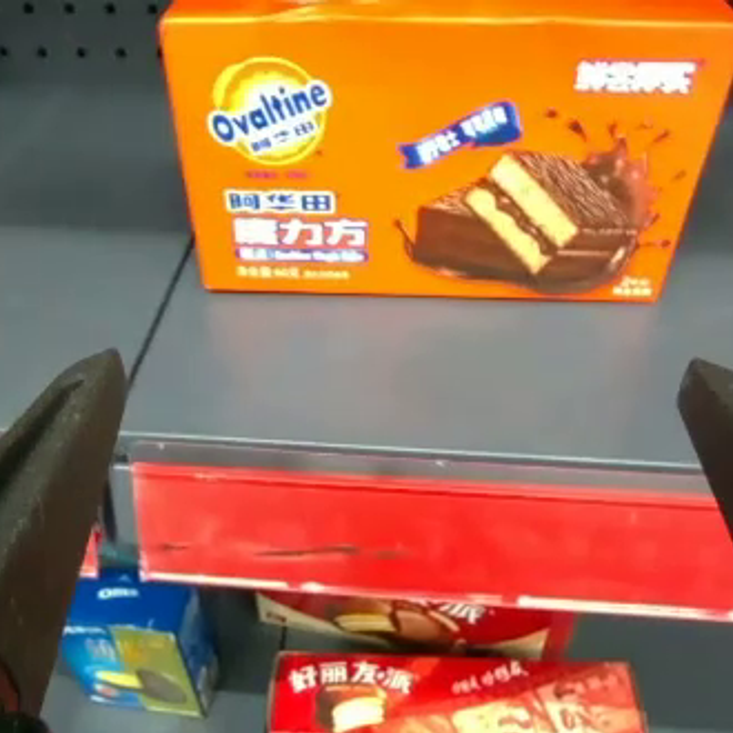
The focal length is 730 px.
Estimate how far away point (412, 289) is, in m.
0.26
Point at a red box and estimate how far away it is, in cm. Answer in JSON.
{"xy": [449, 711], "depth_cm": 43.8}
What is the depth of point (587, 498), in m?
0.21
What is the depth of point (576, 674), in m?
0.45
